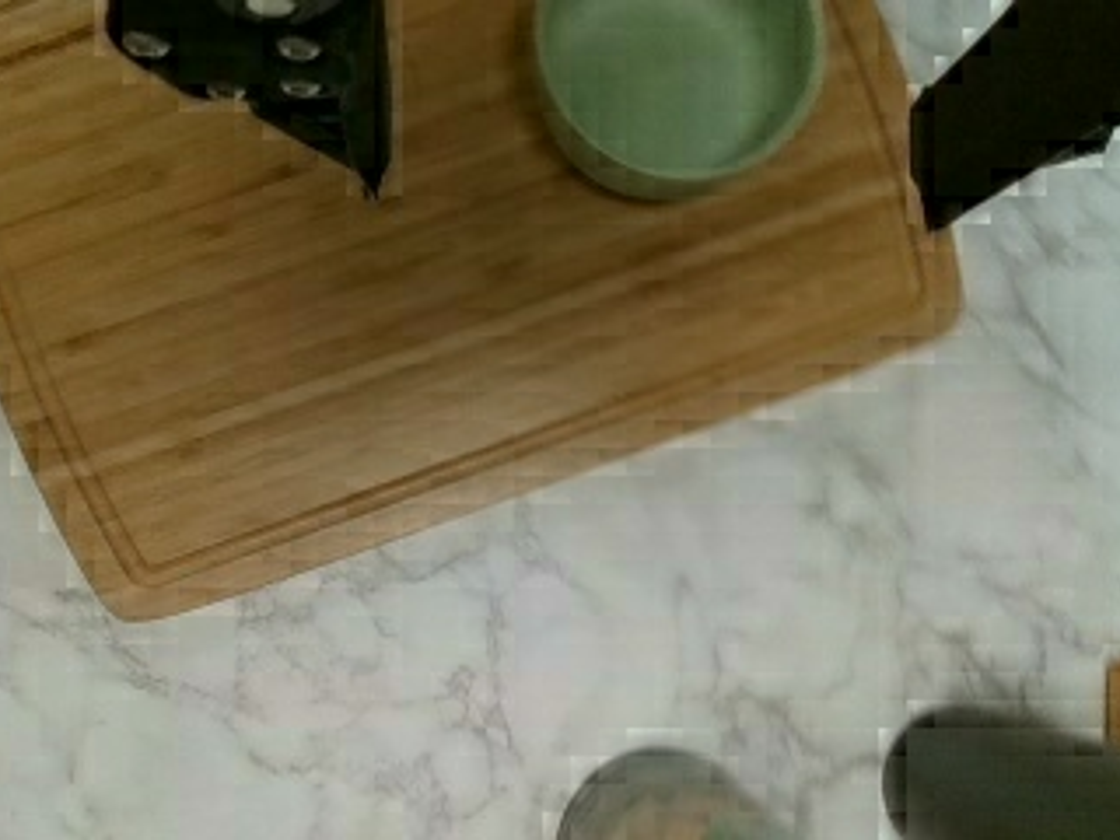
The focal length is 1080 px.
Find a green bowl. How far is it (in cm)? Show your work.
Pixel: (680, 78)
Edge pixels: (544, 99), (813, 99)
Span in the image = 813 - 544 = 269 px
Actual span ≈ 10.7 cm
Distance from the camera = focal length * actual span / span in the image = 1080 * 10.7 / 269 = 43.0 cm
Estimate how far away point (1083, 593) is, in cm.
48.8
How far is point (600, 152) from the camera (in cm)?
43.4
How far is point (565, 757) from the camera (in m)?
0.48
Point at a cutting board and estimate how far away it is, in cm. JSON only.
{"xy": [306, 365], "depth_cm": 47.5}
